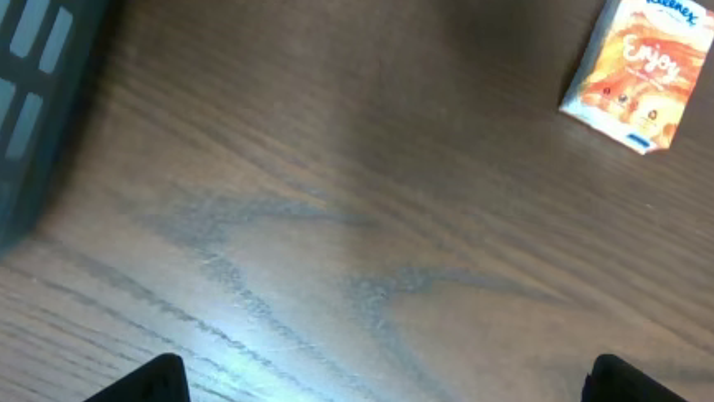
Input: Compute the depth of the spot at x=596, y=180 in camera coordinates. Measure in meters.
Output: 0.270m
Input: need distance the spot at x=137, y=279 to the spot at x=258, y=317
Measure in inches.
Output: 2.4in
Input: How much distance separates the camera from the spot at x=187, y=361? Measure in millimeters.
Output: 260mm
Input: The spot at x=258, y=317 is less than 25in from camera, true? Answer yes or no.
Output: Yes
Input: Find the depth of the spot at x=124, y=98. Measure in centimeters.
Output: 26.7cm
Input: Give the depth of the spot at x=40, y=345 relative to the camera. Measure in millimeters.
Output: 259mm
